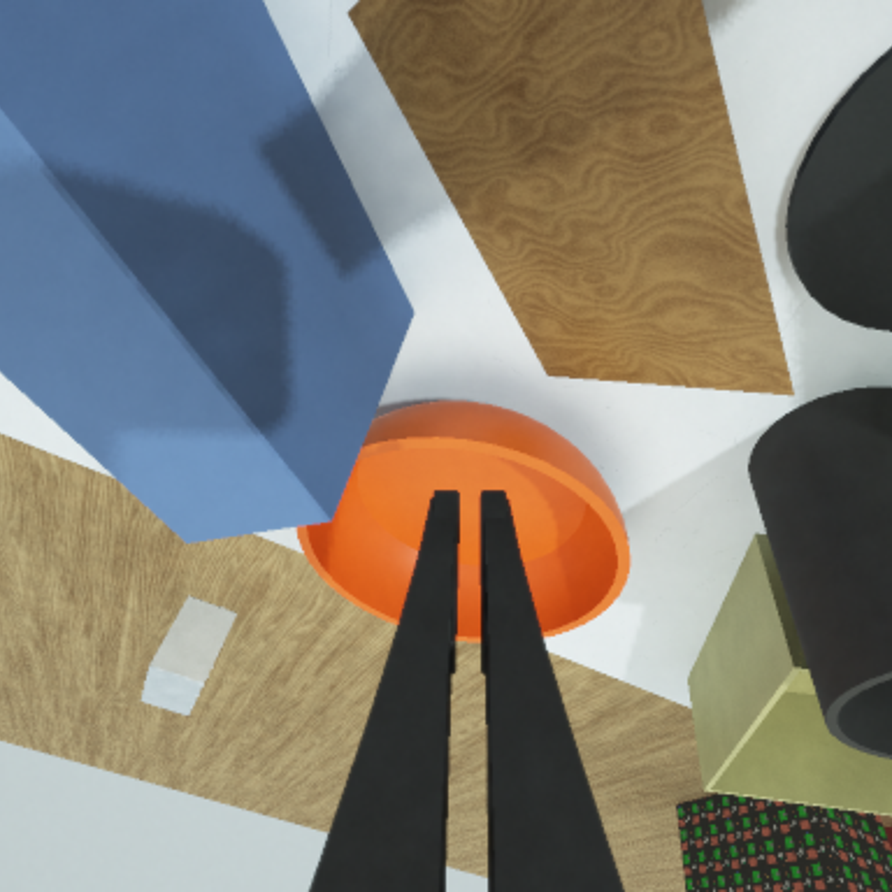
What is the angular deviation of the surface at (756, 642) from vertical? 0 deg
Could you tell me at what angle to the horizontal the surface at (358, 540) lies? 65 deg
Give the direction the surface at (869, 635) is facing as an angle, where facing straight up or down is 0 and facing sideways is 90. 90 deg
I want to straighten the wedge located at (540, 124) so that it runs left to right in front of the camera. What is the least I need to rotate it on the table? 59 deg
